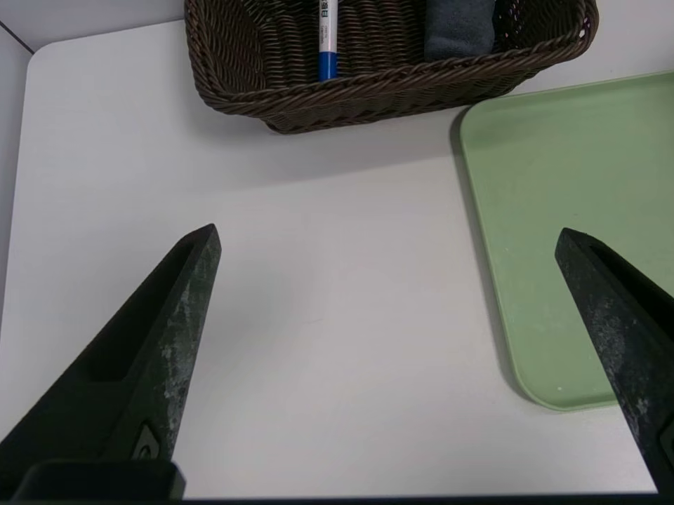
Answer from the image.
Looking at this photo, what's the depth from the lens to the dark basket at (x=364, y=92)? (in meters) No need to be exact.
Approx. 0.32 meters

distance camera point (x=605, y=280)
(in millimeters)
Approx. 98 millimeters

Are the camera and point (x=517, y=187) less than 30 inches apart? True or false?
True

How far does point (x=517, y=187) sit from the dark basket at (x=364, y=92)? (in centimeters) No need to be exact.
Approx. 16 centimeters

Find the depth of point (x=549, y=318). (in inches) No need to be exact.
Approx. 14 inches

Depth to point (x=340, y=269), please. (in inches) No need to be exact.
Approx. 15 inches

